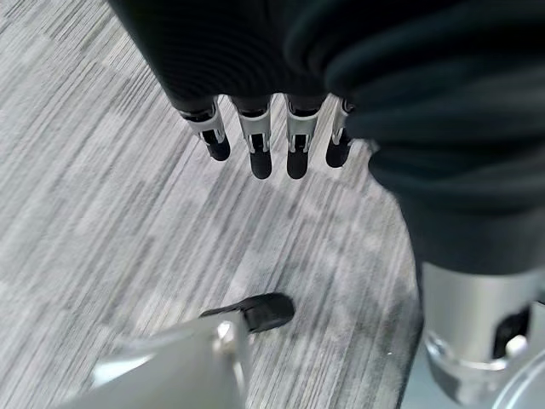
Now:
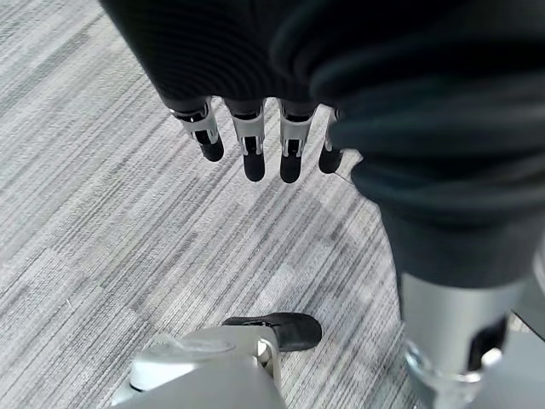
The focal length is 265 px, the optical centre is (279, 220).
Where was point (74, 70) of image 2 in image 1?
out of view
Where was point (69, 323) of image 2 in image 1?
[40, 351]
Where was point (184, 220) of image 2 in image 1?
[138, 226]
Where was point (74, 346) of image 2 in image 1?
[51, 373]
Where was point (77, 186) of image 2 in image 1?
[14, 212]
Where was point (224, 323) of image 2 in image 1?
[199, 317]
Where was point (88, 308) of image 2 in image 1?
[56, 332]
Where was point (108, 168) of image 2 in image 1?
[44, 187]
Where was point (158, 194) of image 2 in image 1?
[105, 205]
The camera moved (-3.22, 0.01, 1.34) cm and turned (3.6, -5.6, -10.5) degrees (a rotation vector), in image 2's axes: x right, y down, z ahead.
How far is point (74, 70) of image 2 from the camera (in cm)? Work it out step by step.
In image 1: out of view, so can't triangulate
Depth by eye ≈ 52.2 cm
